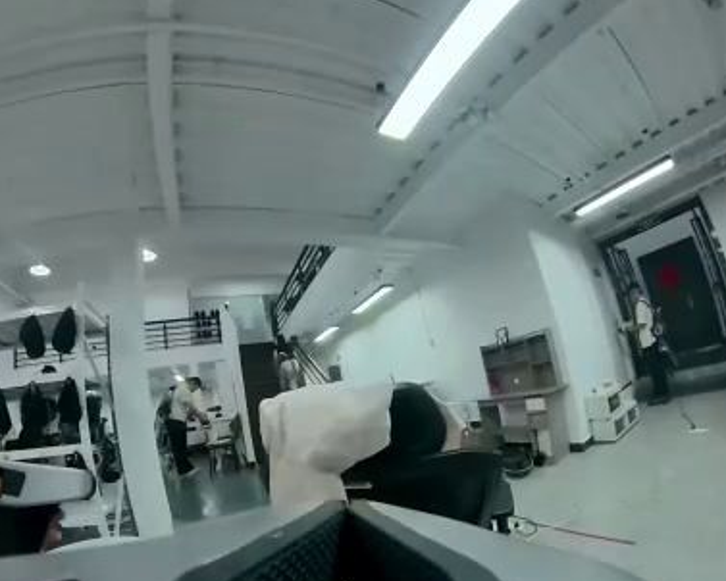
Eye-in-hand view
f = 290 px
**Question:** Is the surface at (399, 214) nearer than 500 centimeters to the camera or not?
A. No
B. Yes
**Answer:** B

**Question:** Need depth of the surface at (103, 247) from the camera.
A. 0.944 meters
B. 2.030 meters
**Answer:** B

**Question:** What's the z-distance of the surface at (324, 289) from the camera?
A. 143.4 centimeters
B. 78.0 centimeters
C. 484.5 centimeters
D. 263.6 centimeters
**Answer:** C

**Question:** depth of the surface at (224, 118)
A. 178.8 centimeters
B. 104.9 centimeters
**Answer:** A

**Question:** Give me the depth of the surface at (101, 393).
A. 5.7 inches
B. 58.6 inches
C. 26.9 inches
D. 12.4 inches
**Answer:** B

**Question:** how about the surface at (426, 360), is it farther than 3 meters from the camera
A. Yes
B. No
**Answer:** A

